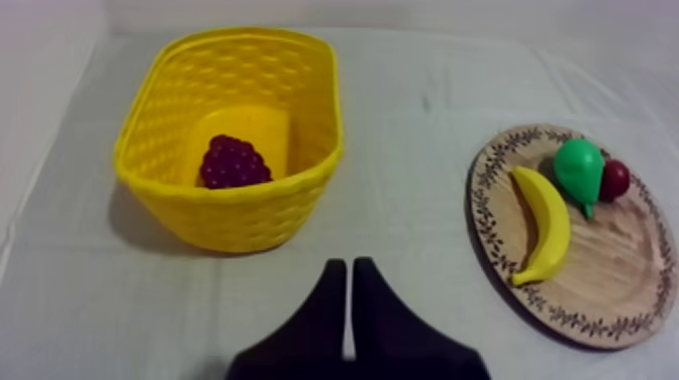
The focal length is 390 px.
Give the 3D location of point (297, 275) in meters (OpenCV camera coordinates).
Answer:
(-0.039, 0.076, 0.355)

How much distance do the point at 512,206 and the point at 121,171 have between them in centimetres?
39.6

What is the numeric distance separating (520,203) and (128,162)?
0.410 meters

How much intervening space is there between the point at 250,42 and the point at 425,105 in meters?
0.247

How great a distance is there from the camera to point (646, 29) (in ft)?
1.952

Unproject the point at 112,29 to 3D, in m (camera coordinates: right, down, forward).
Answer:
(-0.416, -0.299, 0.582)

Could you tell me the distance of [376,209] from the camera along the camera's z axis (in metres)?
0.407

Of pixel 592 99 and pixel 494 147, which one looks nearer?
pixel 494 147

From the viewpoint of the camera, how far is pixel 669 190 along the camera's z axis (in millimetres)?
466

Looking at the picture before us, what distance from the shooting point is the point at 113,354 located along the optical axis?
288 mm

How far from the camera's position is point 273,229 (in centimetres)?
32.8

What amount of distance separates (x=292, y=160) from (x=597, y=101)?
0.555m

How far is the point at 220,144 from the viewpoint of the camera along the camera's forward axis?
39.6 cm

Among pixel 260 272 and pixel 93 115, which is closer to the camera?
pixel 260 272

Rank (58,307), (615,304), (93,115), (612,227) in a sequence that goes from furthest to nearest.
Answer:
(93,115) > (612,227) > (615,304) > (58,307)

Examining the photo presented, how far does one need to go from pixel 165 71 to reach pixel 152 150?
0.297 ft

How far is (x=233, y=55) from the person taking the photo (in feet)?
1.385

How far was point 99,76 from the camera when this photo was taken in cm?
51.5

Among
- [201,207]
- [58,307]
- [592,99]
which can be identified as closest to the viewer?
[201,207]

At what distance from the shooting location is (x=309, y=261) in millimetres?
365

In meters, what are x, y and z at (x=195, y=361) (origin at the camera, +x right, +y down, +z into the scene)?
(-0.123, 0.144, 0.296)

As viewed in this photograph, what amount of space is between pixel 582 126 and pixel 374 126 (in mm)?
346
